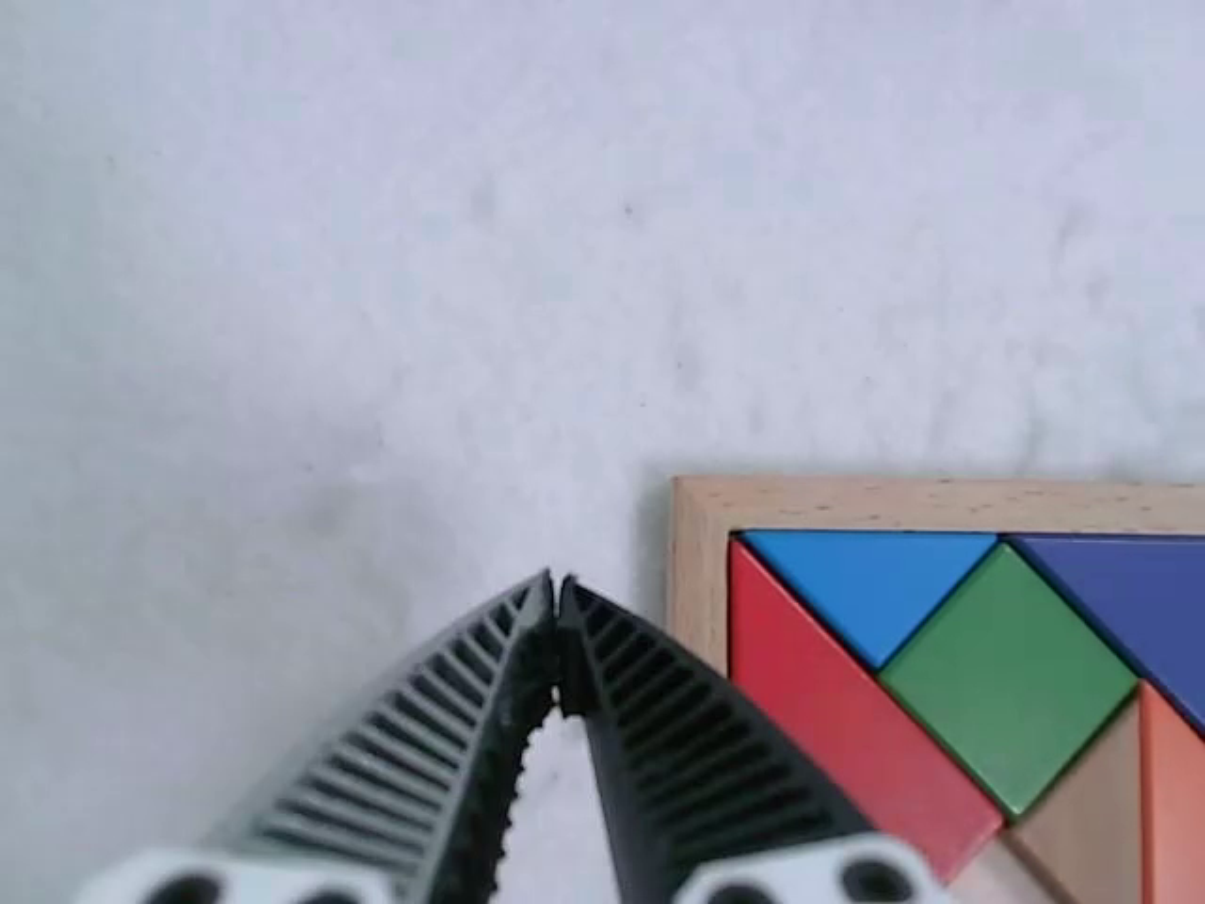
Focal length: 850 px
Going straight from the light blue triangle near (872, 584) to the green square near (1006, 677) covers 1.1 inches.
The estimated width of the green square near (1006, 677) is 1.3 inches.
